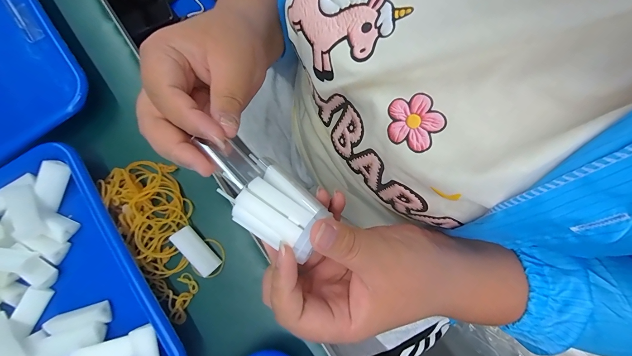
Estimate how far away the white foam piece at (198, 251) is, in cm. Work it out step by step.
Edge pixels: (177, 230), (214, 271)
True size ≈ 4.7 cm
Size in the image = sqrt((214 - 177)^2 + (271 - 230)^2) = 55 px
Focal length ≈ 300 px
Distance from the camera = focal length * true size / size in the image = 300 * 4.7 / 55 = 25.6 cm
